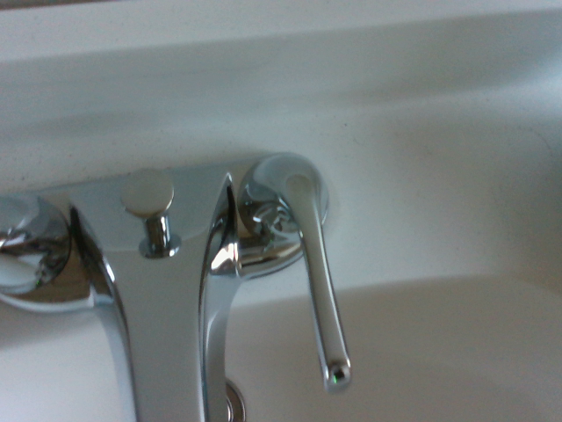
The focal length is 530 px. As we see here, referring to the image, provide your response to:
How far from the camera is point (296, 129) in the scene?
255 millimetres

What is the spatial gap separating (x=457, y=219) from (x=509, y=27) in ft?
0.289

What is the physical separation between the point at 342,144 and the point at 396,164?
0.028 meters

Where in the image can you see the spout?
[168,309]

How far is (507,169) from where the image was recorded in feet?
0.870

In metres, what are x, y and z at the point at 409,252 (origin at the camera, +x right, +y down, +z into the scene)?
(0.060, 0.022, 0.251)

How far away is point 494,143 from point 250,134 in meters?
0.122

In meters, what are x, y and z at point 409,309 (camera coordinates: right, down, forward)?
(0.059, 0.048, 0.246)

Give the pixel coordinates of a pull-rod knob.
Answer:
(147, 192)

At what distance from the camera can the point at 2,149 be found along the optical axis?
237mm

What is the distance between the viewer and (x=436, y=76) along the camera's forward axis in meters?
0.256

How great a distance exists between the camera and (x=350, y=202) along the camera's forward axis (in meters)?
0.252

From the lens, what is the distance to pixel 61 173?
0.238m

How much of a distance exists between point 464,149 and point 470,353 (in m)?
0.098

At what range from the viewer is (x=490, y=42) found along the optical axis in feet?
0.783

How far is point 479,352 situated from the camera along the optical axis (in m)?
0.245
